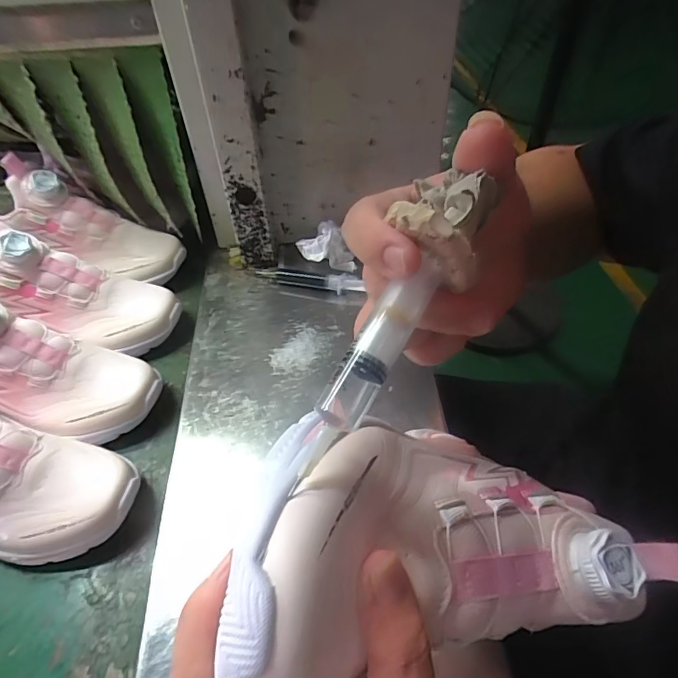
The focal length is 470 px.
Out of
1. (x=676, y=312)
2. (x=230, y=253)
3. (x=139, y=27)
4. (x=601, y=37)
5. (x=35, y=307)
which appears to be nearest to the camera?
(x=676, y=312)

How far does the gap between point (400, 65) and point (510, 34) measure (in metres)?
0.544

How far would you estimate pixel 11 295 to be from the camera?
1.531 ft

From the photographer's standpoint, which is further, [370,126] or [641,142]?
[370,126]

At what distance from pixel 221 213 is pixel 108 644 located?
16.55 inches

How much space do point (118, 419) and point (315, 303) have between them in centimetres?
22.8

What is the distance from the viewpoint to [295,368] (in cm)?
45.8

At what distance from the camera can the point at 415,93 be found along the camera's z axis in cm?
45.9

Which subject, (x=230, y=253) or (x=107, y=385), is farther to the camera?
(x=230, y=253)

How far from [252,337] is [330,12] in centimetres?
30.3

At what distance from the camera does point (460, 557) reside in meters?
0.184

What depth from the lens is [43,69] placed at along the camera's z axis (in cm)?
42.7

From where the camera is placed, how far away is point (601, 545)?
0.199 m

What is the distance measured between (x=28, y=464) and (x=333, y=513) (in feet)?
1.042

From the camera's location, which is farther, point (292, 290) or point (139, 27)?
point (292, 290)

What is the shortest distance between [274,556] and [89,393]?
0.357m

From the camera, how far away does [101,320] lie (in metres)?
0.488

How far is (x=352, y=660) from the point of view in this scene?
157mm

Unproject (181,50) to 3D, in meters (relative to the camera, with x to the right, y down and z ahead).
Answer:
(-0.146, -0.268, 0.439)

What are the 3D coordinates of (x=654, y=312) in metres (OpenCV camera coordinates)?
(0.214, -0.018, 0.320)

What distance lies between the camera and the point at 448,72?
0.449 meters

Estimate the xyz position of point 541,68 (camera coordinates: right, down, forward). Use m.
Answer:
(0.368, -0.491, 0.858)

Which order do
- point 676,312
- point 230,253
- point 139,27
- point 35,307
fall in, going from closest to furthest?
point 676,312 < point 139,27 < point 35,307 < point 230,253
